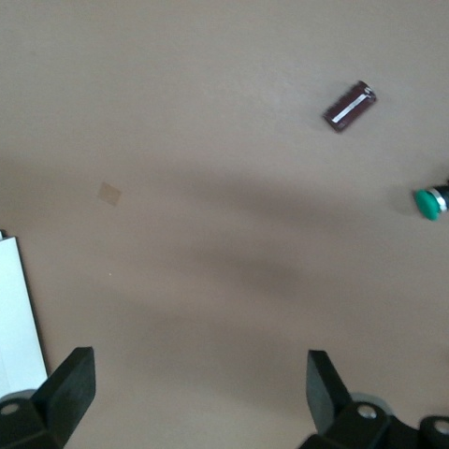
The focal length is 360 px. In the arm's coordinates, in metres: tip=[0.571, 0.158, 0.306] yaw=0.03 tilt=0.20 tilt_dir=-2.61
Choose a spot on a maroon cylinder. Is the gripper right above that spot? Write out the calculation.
Maroon cylinder: at (357, 100)
Spot straight below the gripper: (258, 222)
Gap right in the image ≈ 0.106 m
Gap up in the image ≈ 0.141 m
Image right, in the arm's axes = (cos(yaw), sin(yaw)) = (cos(0.03), sin(0.03)) = (1.000, 0.030)
Image up, in the arm's axes = (-sin(yaw), cos(yaw)) = (-0.030, 1.000)
Move = gap right · image right + gap up · image up = 0.106 · (1.000, 0.030) + 0.141 · (-0.030, 1.000) = (0.102, 0.144) m
Goal = tip + move = (0.571, 0.158) + (0.102, 0.144) = (0.673, 0.302) m
Distance to move = √(0.102² + 0.144²) = 0.176 m
Lined up (within 0.02 m)? 0.176 ≥ 0.02, so no
